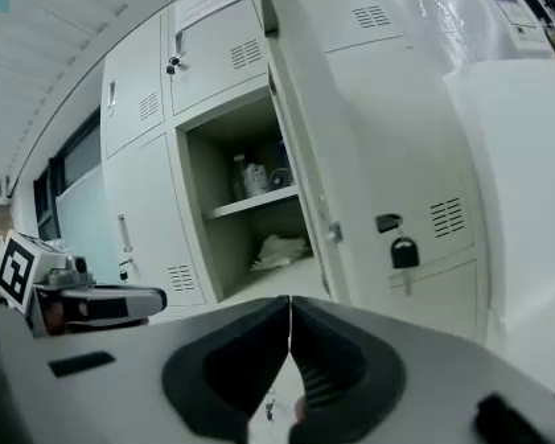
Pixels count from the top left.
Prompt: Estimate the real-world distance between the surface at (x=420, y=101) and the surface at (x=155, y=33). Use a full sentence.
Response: From the surface at (x=420, y=101) to the surface at (x=155, y=33) it is 754 mm.

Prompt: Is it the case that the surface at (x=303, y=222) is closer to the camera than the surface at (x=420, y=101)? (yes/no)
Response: no

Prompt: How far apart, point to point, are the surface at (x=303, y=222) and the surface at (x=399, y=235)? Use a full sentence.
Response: The straight-line distance between the surface at (x=303, y=222) and the surface at (x=399, y=235) is 448 mm.

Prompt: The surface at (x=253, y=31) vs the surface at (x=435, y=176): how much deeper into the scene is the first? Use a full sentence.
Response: The surface at (x=253, y=31) sits deeper in the scene than the surface at (x=435, y=176), by 50 mm.

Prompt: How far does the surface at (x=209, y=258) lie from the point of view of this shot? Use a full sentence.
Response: The picture puts the surface at (x=209, y=258) at a depth of 454 mm.

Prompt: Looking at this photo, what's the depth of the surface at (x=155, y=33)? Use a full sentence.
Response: The surface at (x=155, y=33) lies at roughly 407 mm from the camera.

